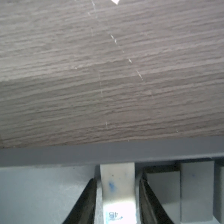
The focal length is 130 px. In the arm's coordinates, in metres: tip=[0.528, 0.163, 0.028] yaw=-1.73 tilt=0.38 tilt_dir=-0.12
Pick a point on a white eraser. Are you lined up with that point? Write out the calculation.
White eraser: at (118, 186)
Spot straight below the gripper: (121, 184)
Offset right in the picture ≈ -0.001 m
Offset up in the picture ≈ 0.008 m
Picture right, in the arm's axes = (cos(yaw), sin(yaw)) = (cos(-1.73), sin(-1.73)) = (-0.159, -0.987)
Picture up, in the arm's axes = (-sin(yaw), cos(yaw)) = (0.987, -0.159)
Move = offset right * picture right + offset up * picture up = -0.001 * (-0.159, -0.987) + 0.008 * (0.987, -0.159) = (0.008, 0.000) m
New position = tip + move = (0.528, 0.163) + (0.008, 0.000) = (0.536, 0.163) m
Length of the move = sqrt(0.008^2 + 0.000^2) = 0.008 m
Lined up (within 0.02 m)? 0.008 < 0.02, so yes
